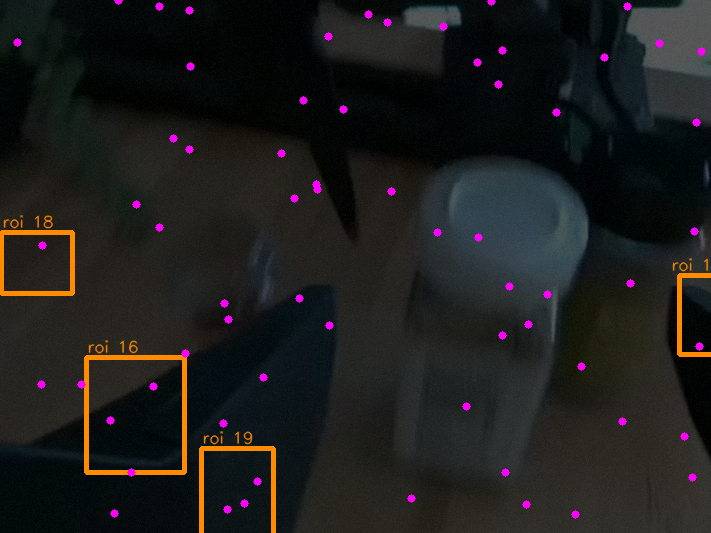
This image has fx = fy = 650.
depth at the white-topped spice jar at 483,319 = 0.172 m
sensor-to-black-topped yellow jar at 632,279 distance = 0.209 m
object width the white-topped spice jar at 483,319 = 0.041 m
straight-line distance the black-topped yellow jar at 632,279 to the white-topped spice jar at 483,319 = 0.063 m
